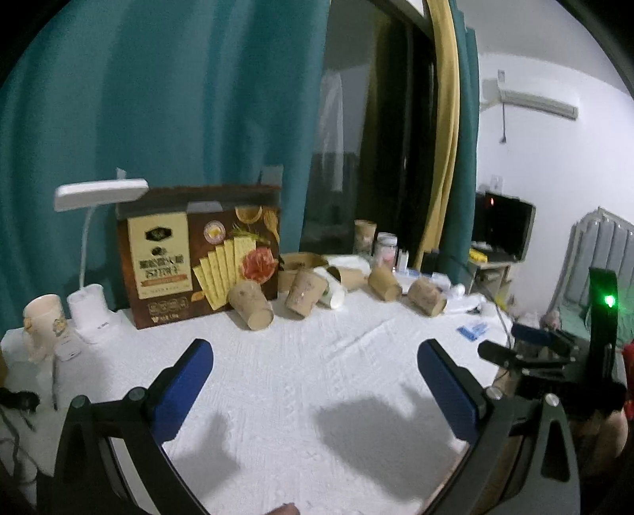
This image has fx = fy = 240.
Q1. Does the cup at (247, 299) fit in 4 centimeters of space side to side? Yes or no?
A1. No

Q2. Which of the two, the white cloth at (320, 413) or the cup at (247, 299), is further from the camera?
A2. cup

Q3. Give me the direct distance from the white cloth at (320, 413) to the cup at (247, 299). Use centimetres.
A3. 25.5

